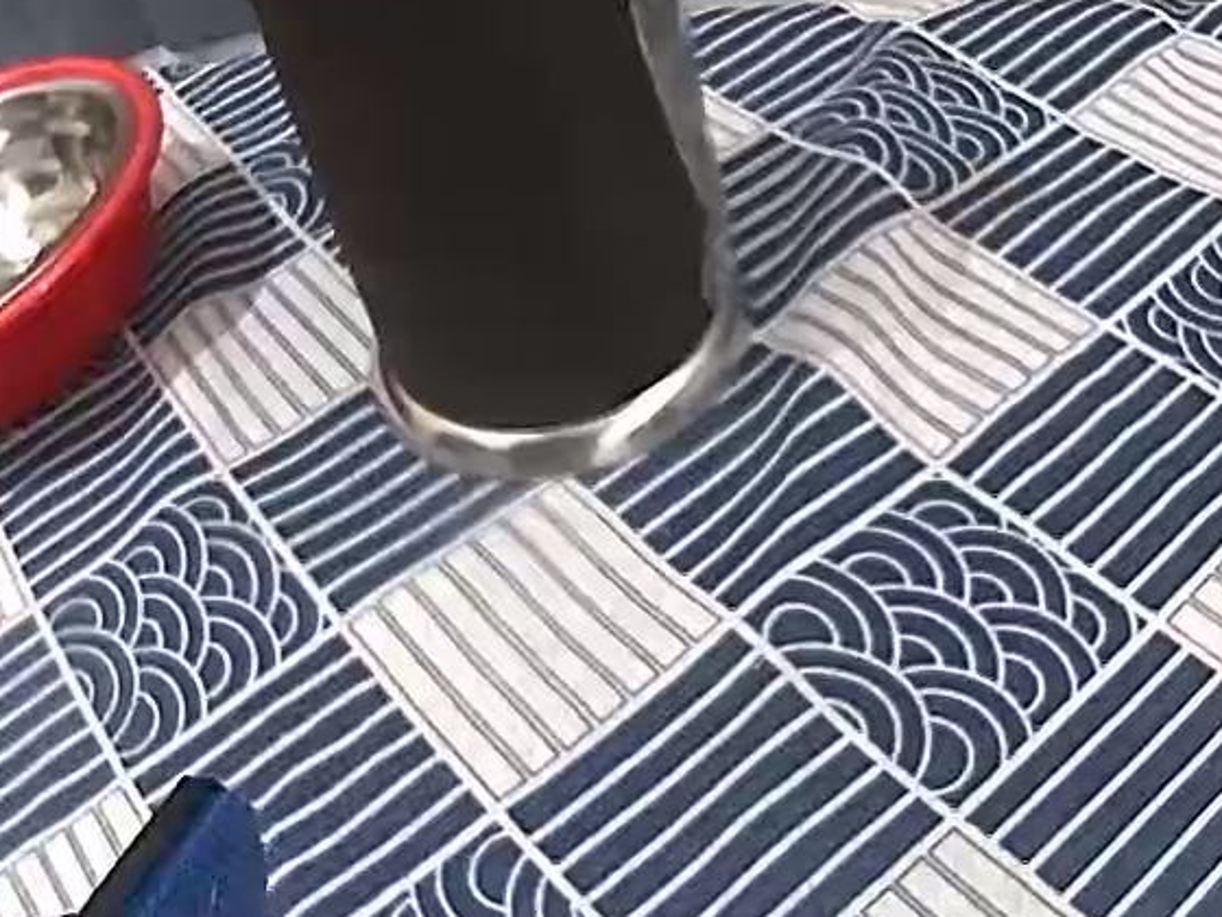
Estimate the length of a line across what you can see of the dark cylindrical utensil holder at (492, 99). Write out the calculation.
Physical size ≈ 9.6 cm
Edges: (325, 197), (691, 74)
Apparent size = √((691 - 325)² + (197 - 74)²) = 386 px
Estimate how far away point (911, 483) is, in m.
0.356
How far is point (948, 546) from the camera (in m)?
0.342
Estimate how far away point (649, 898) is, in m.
0.287
